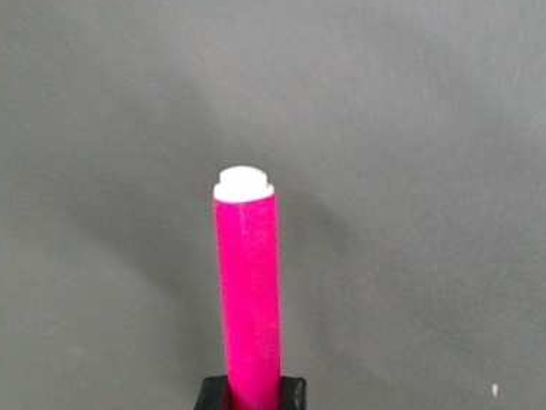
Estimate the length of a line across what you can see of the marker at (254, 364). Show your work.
Actual size ≈ 1.4 cm
Edge pixels: (226, 367), (280, 363)
Apparent size = sqrt((280 - 226)^2 + (367 - 363)^2) = 54 px
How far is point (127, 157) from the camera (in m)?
0.205
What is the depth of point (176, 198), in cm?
20.7
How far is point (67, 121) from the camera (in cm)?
20.5
